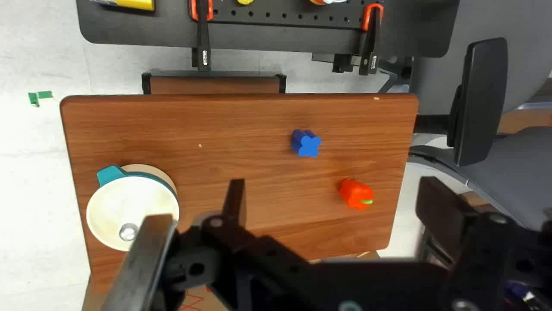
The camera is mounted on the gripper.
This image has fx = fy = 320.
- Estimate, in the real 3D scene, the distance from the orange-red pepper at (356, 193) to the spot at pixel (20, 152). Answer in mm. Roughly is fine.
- 1166 mm
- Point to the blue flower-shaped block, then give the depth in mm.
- (305, 143), 516 mm
